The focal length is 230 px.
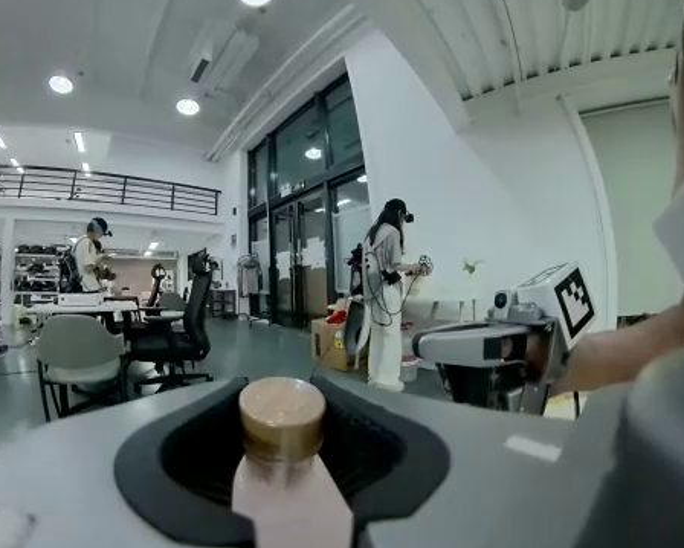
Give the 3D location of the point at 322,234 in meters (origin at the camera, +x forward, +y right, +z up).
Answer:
(3.894, -0.311, 0.677)

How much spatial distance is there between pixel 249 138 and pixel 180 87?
6.559 feet

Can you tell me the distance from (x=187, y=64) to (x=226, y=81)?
2.996ft

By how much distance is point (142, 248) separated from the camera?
14.794 ft

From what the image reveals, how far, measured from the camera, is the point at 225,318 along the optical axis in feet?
16.283

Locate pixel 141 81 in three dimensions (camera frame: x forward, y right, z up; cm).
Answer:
(273.7, -391.1, 416.7)

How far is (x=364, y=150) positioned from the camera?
2.932 m

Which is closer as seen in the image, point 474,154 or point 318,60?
point 474,154

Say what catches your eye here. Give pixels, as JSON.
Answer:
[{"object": "pale pink bottle", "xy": [289, 515]}]

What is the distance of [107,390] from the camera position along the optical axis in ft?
3.482

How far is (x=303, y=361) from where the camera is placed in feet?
8.349

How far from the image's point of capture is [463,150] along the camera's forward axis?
2.222 meters

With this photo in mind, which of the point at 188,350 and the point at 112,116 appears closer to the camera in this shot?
the point at 188,350

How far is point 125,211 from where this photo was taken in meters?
3.471

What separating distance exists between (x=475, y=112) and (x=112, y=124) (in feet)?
22.543

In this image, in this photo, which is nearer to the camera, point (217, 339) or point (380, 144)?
point (380, 144)

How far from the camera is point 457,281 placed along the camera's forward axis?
7.584ft

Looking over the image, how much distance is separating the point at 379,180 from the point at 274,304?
3165 mm
